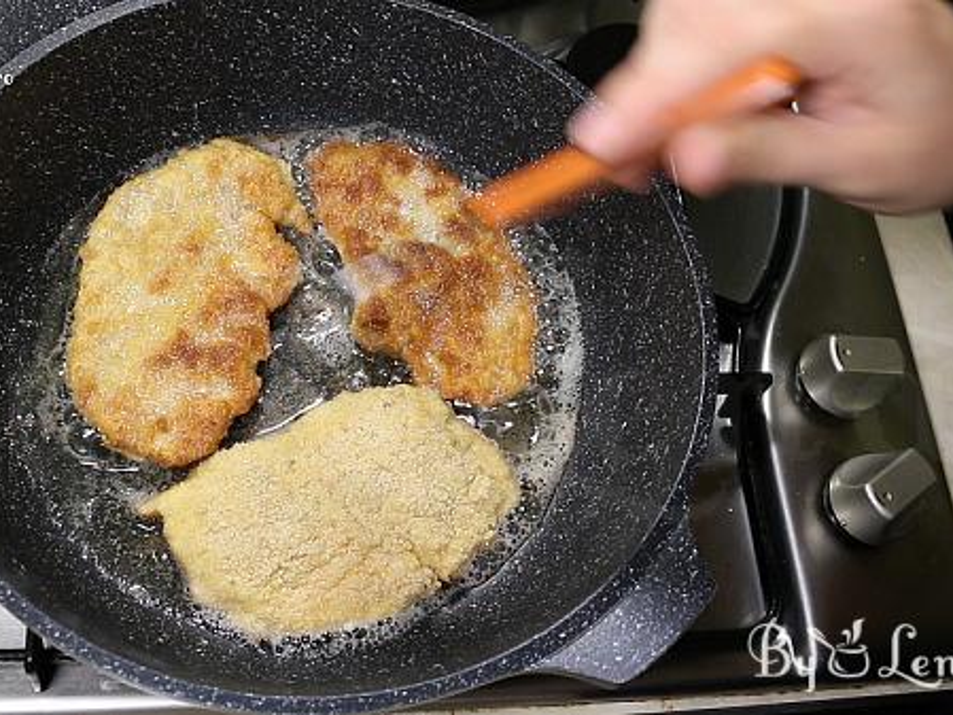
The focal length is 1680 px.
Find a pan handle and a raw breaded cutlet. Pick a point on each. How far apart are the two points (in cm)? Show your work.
Pan handle: at (642, 616), depth ≈ 55.5 cm
Raw breaded cutlet: at (336, 512), depth ≈ 60.1 cm
Difference across the image ≈ 10.6 cm
Depth difference = 60.1 − 55.5 = 4.6 cm
Straight-line distance = √(difference across the image² + depth difference²) = √(10.6² + 4.6²) = 11.6 cm
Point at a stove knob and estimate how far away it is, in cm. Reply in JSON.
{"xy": [850, 372], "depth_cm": 61.4}
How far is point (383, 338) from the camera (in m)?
0.650
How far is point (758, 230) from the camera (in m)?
0.661
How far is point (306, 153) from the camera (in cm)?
69.1
